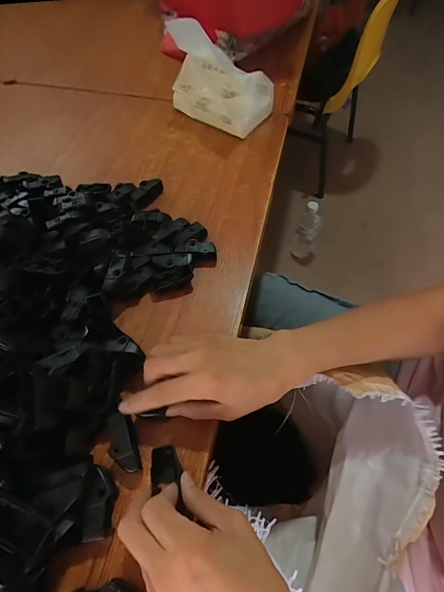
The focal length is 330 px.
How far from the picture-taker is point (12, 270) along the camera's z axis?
309 mm

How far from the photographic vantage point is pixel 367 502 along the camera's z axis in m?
0.31

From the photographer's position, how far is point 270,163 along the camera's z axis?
44.9 cm

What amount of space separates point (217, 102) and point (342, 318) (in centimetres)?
34.0

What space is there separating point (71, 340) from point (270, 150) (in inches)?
14.04

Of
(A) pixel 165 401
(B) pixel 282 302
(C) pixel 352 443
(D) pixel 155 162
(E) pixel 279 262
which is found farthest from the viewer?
(E) pixel 279 262

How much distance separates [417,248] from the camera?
1.24 m

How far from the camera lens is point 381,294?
134.9cm

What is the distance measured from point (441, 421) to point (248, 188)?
0.34 meters

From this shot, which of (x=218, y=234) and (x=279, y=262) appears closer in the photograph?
(x=218, y=234)

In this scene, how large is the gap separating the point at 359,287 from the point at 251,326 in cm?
98.7

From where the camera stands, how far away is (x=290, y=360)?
27.3 centimetres

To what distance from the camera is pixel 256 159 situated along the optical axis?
0.45 meters

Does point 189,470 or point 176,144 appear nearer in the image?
point 189,470

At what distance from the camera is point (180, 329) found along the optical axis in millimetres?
332

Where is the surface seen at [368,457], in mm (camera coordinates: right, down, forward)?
(149, 165, 331)

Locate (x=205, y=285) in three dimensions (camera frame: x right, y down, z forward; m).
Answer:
(-0.019, -0.012, 0.361)

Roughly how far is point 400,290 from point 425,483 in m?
1.23

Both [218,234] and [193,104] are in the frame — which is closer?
[218,234]

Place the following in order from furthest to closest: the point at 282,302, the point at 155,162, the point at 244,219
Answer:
1. the point at 282,302
2. the point at 155,162
3. the point at 244,219

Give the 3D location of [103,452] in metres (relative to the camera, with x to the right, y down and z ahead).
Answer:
(-0.102, 0.135, 0.280)

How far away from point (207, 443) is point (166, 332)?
0.11 meters

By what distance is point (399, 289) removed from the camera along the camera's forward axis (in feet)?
4.40
